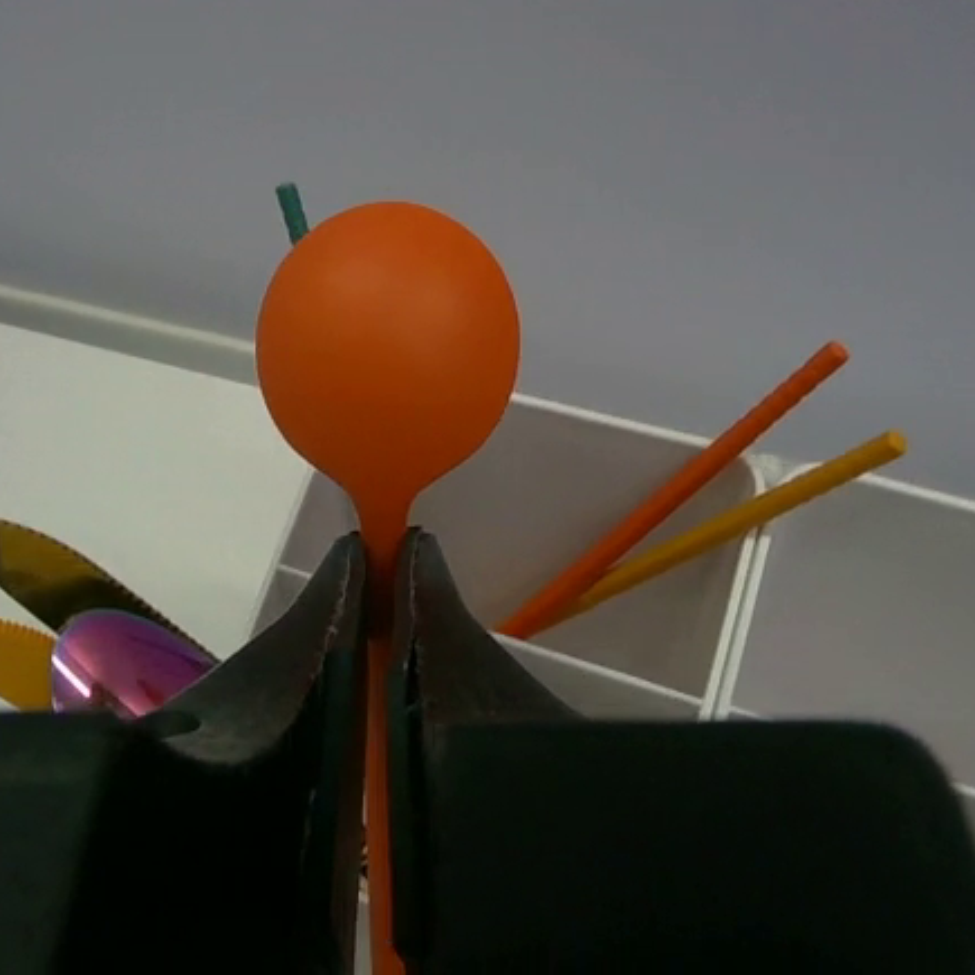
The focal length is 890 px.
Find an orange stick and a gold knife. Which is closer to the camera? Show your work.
Orange stick: at (552, 604), depth ≈ 21.3 cm
Gold knife: at (39, 570), depth ≈ 16.9 cm
Comparison: 16.9 < 21.3
Answer: gold knife
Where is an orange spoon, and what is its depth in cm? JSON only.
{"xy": [386, 330], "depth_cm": 12.2}
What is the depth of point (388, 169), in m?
0.35
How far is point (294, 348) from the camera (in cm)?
12.3
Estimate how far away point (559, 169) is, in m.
0.32
